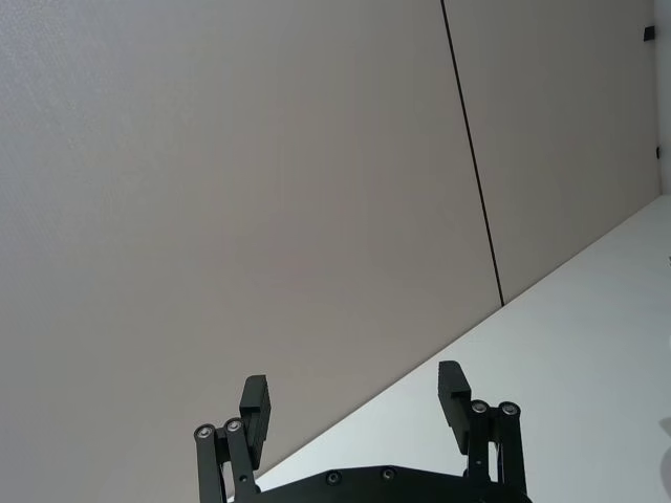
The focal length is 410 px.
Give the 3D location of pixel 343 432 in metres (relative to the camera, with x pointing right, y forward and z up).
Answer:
(0.006, 0.395, -0.180)

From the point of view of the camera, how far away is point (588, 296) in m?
0.486

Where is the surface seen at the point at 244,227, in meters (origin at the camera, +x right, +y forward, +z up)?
(-0.078, 0.347, 0.014)

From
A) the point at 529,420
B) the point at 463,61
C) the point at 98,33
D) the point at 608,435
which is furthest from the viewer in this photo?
the point at 463,61

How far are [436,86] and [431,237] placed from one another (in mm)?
159

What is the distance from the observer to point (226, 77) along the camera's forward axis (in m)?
0.327

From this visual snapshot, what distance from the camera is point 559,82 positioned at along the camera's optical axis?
51.8cm

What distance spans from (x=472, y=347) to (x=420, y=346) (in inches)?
2.28

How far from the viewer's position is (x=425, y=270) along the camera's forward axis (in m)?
0.452

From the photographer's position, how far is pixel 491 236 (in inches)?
19.60

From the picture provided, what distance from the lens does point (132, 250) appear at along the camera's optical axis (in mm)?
305

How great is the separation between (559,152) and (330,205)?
345 mm

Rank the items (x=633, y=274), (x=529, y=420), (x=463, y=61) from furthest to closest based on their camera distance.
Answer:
(x=633, y=274), (x=463, y=61), (x=529, y=420)

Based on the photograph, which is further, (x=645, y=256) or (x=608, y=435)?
(x=645, y=256)

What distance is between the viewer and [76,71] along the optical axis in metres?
0.278

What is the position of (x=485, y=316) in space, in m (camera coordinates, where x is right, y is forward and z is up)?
(0.184, 0.509, -0.089)

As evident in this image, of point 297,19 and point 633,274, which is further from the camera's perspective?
point 633,274

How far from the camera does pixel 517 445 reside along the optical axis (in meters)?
0.138

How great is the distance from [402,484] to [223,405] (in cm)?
26.7

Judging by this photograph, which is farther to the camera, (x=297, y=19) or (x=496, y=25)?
(x=496, y=25)

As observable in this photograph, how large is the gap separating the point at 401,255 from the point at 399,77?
0.587 feet

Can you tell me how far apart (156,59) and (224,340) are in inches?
8.86

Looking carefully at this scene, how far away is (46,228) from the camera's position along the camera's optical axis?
0.910ft
